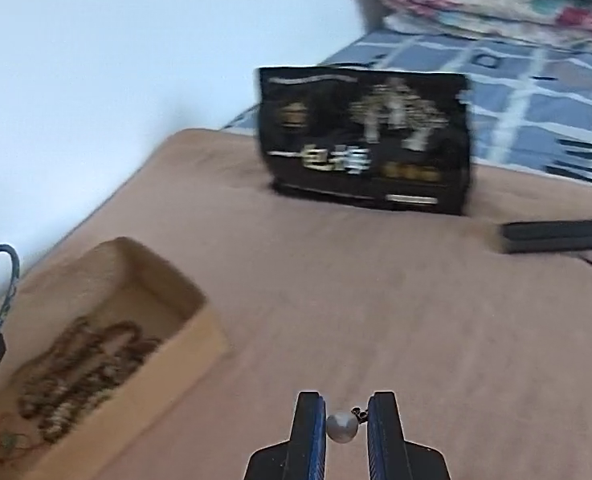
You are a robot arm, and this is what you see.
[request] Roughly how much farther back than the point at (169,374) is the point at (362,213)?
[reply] 172 millimetres
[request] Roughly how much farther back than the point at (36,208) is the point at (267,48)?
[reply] 311 millimetres
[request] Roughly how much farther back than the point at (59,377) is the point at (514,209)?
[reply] 76 millimetres
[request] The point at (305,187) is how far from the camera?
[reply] 564 millimetres
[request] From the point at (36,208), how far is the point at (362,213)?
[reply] 418 millimetres
